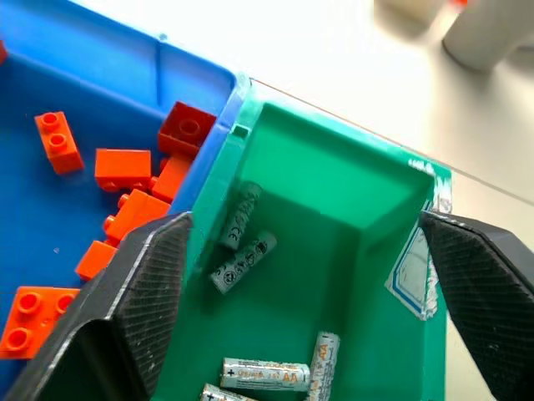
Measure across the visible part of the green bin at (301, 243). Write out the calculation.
Actual size: about 14.2 cm
Edge pixels: (299, 362), (305, 104)
Size in pixels = sqrt((305 - 299)^2 + (362 - 104)^2) = 258 px
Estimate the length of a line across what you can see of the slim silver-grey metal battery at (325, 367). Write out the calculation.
Actual size: about 1.2 cm
Edge pixels: (311, 365), (334, 369)
Size in pixels = sqrt((334 - 311)^2 + (369 - 365)^2) = 23 px
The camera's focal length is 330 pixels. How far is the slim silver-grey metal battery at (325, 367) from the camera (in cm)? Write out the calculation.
Distance = focal length * actual size / size in pixels = 330 * 1.2 / 23 = 17.2 cm
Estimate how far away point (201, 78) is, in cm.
19.3
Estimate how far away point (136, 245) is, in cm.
7.1
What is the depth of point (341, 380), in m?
0.178
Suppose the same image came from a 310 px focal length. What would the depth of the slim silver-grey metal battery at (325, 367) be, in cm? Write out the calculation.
Distance = focal length * actual size / size in pixels = 310 * 1.2 / 23 = 16.2 cm
